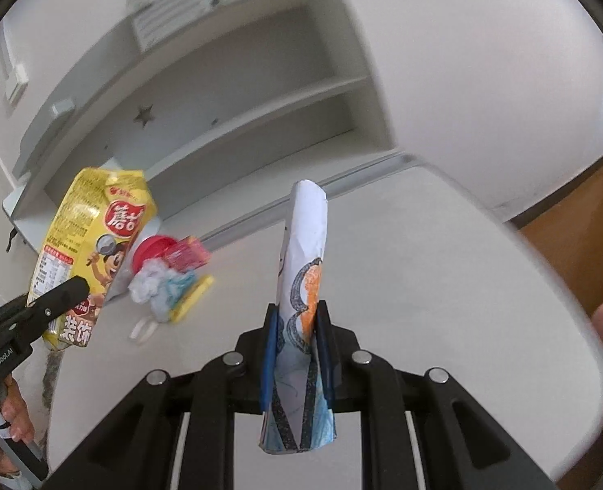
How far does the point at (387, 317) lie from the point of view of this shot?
18cm
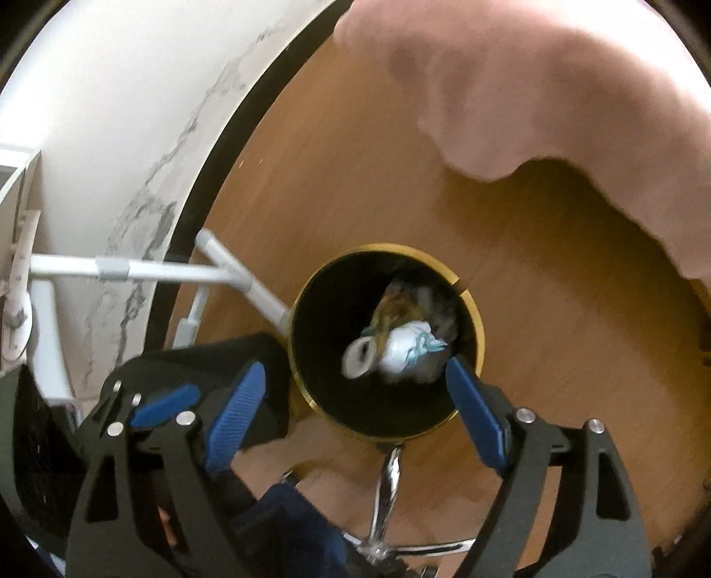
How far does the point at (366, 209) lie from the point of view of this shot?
64cm
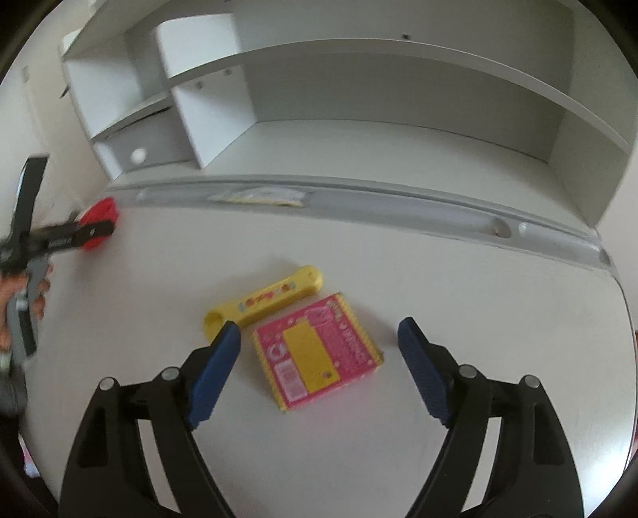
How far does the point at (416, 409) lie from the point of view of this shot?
10cm
